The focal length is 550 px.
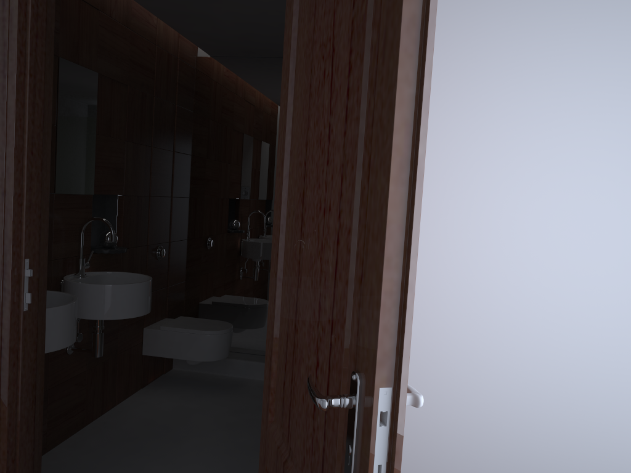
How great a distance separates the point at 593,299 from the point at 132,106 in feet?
9.17

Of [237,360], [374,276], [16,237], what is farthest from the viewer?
[237,360]

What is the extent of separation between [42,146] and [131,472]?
1.74 meters

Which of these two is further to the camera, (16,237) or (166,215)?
(166,215)

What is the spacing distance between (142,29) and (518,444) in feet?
9.99

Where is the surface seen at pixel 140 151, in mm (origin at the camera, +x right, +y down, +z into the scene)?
(-1076, -520, 3353)

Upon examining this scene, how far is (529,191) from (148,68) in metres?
2.80

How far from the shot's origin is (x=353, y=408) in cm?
66

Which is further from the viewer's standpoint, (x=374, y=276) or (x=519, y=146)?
(x=519, y=146)

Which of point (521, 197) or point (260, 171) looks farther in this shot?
point (260, 171)

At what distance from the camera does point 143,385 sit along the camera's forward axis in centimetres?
362

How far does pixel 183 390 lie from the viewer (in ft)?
11.9

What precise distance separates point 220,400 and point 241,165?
5.46 ft

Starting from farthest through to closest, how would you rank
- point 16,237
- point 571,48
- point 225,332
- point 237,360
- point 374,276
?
1. point 237,360
2. point 225,332
3. point 16,237
4. point 571,48
5. point 374,276

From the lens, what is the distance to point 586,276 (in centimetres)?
119

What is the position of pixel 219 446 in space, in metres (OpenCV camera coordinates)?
(-0.51, 1.10, 2.87)

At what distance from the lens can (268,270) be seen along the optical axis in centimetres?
404

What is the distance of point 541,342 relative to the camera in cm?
121

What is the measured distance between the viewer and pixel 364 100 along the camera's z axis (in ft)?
2.31

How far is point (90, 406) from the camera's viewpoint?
3029 mm

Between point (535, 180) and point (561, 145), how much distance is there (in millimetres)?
92

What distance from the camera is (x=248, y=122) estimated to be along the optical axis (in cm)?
400

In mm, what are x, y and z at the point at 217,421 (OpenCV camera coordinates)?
(-571, 1075, 3173)
